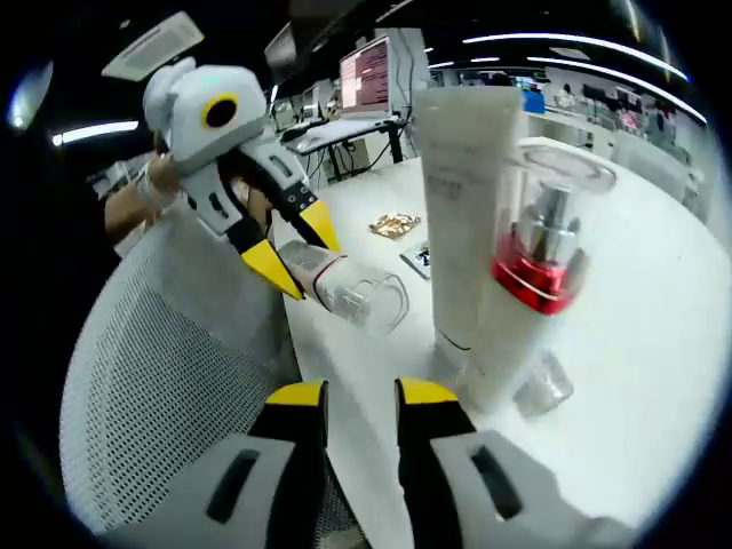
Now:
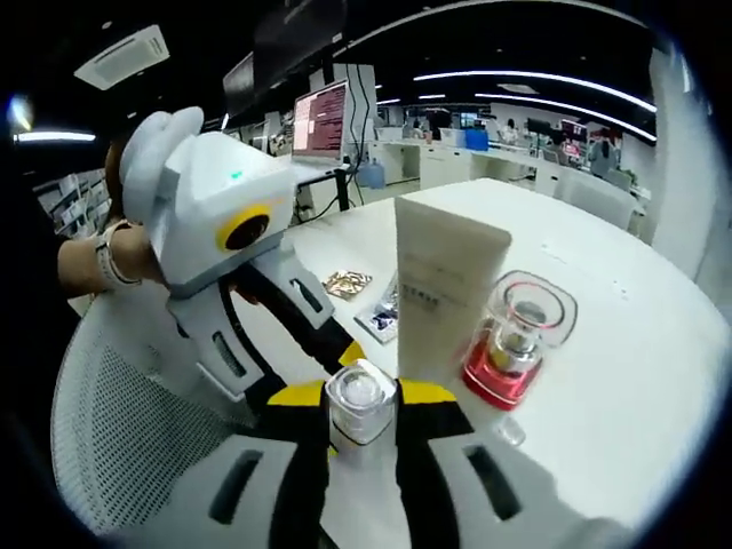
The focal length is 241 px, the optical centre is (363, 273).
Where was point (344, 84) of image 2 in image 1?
[385, 39]
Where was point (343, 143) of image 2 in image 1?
[391, 96]
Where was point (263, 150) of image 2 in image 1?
[315, 113]
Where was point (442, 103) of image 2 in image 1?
[495, 66]
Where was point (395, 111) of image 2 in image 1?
[449, 74]
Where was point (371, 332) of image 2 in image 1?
[415, 267]
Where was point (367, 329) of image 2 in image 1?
[412, 265]
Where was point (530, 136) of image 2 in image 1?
[586, 103]
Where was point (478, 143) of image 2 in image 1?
[534, 106]
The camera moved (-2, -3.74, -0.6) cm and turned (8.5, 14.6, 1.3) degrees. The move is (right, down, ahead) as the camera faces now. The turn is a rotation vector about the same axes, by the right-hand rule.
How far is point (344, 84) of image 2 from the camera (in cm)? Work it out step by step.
Same point in image 1: (385, 39)
Lens distortion: too large to triangulate
Estimated depth: about 45.8 cm
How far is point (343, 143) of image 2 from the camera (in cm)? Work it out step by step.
Same point in image 1: (391, 96)
Lens distortion: too large to triangulate
Estimated depth: about 52.9 cm
